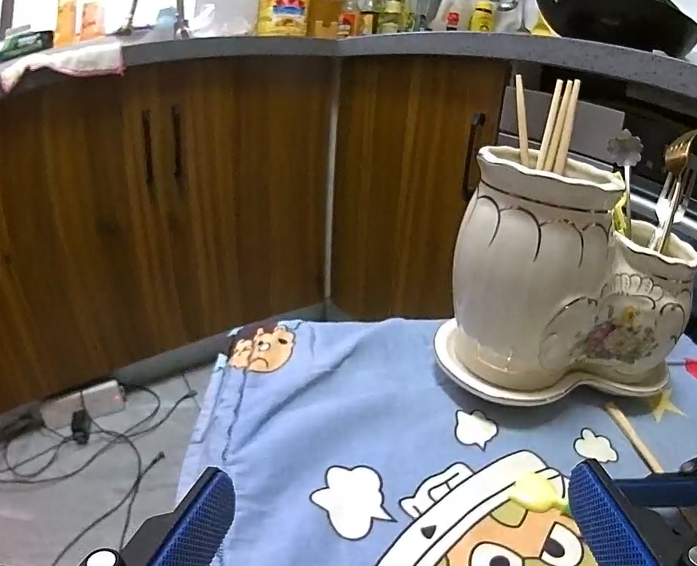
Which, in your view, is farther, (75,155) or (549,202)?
(75,155)

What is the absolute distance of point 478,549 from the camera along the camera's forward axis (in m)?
0.165

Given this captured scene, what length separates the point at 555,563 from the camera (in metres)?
0.153

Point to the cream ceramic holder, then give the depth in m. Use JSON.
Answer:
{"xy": [563, 280], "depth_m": 0.198}

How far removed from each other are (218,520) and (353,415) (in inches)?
6.07

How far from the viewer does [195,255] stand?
0.923 metres

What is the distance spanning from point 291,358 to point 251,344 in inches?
1.53

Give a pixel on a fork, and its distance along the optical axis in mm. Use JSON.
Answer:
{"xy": [676, 182], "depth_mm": 247}

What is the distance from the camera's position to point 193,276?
940mm

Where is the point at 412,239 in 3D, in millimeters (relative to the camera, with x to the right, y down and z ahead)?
(124, -87, 842)

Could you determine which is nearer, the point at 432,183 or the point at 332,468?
the point at 332,468

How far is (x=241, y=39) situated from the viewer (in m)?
0.751

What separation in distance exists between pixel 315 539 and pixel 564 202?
0.651ft

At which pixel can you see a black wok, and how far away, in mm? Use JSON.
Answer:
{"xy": [619, 19], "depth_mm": 556}

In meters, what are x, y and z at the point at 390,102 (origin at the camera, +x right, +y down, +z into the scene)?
(0.074, -0.361, 0.803)

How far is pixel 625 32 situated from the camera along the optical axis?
57.4 cm

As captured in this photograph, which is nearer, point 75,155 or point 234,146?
point 75,155

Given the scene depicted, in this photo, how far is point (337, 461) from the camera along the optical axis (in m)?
0.215

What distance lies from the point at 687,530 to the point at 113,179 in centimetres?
95.1

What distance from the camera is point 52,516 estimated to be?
24.69 inches
